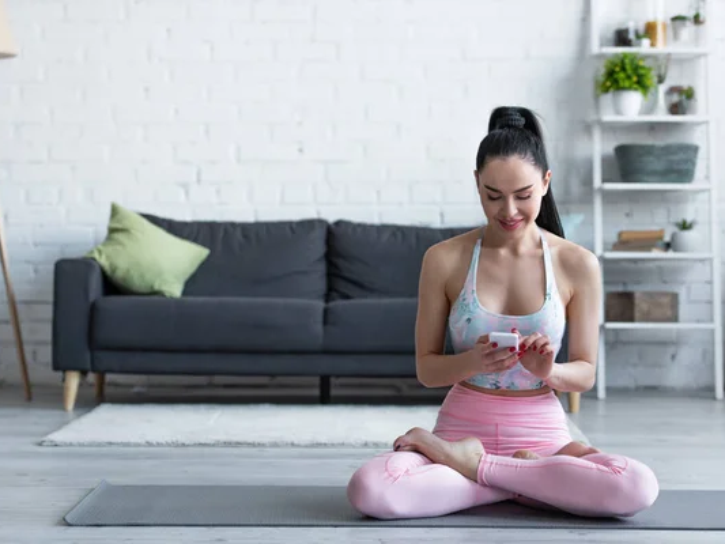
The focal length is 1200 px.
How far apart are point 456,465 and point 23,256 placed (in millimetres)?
3407

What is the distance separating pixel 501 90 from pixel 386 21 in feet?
2.04

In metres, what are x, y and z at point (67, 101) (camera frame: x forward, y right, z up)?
(5.55, -1.37, 0.79)

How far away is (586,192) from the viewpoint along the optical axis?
18.3 ft

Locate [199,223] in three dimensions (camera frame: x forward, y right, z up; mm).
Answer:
(5369, -733, 217)

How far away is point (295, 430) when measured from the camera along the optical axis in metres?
4.13

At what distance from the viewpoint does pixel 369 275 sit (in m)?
5.20

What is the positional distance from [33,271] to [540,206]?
3.28m

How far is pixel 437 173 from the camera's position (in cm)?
558

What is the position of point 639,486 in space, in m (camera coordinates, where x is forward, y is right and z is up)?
(2.61, 0.60, -0.47)

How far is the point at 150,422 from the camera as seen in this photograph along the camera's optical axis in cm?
431

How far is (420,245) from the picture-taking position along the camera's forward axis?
523cm

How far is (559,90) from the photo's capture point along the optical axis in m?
5.58

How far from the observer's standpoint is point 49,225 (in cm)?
555

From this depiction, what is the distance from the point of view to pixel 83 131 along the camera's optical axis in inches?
219

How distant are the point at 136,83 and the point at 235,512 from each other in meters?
3.22

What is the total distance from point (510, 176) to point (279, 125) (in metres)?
3.06

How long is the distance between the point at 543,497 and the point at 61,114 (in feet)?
11.8
